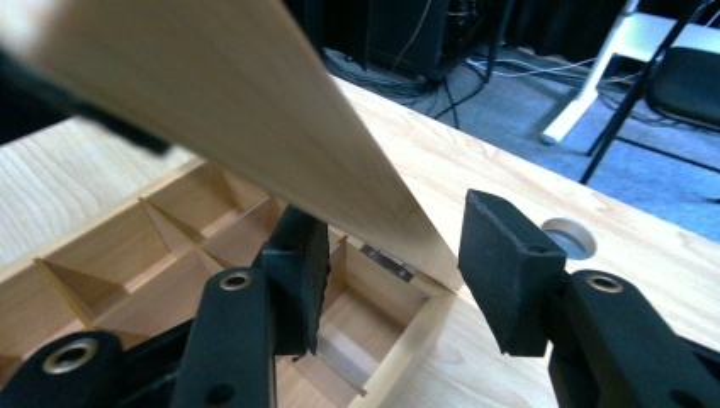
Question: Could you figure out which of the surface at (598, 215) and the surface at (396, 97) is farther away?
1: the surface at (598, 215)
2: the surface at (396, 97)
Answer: 2

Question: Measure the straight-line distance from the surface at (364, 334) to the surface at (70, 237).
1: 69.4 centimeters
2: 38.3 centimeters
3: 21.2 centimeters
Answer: 3

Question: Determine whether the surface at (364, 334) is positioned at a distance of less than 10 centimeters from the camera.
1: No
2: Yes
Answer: 1

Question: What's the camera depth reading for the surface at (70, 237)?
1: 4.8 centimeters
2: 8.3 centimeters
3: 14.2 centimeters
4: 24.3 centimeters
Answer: 4

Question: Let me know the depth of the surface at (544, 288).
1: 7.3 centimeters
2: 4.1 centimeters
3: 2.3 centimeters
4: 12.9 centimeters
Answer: 1

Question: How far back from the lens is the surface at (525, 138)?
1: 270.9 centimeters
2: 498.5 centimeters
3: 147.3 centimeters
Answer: 3

